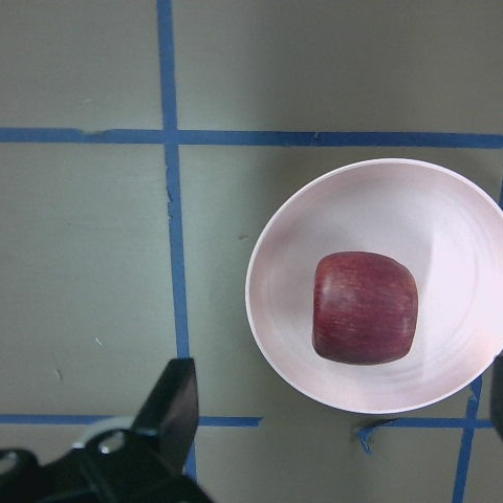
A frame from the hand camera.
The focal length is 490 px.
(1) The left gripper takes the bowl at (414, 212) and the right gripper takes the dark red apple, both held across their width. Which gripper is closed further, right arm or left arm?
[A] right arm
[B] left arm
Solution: A
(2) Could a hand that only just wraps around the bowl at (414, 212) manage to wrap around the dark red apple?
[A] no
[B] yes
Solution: B
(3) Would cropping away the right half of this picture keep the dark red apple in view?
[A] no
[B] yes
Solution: A
